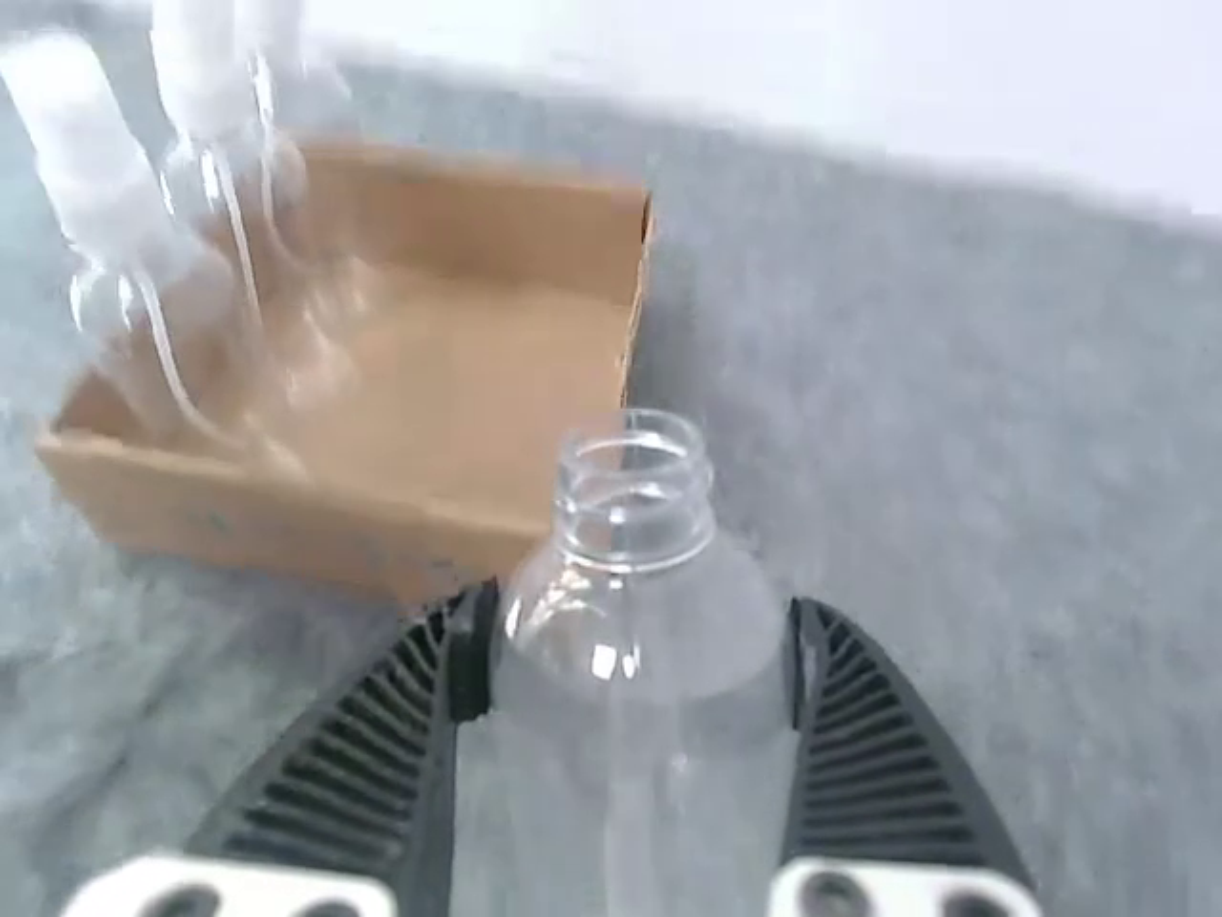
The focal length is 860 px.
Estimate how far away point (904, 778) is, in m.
0.091
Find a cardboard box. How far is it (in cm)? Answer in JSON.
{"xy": [493, 276], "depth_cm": 37.8}
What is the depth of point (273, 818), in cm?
8.4
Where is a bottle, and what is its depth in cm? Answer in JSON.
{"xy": [642, 736], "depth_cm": 12.0}
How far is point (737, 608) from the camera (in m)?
0.124
